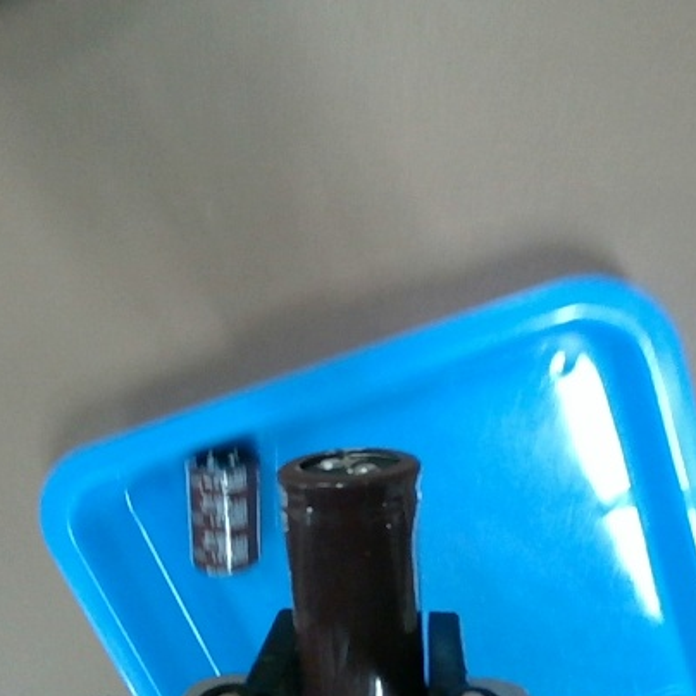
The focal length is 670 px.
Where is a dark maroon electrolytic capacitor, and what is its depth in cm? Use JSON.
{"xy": [352, 500], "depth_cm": 12.7}
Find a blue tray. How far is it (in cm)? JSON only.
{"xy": [572, 541], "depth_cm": 29.2}
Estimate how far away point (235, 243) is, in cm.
26.3
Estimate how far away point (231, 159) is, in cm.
25.4
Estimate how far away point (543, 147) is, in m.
0.247
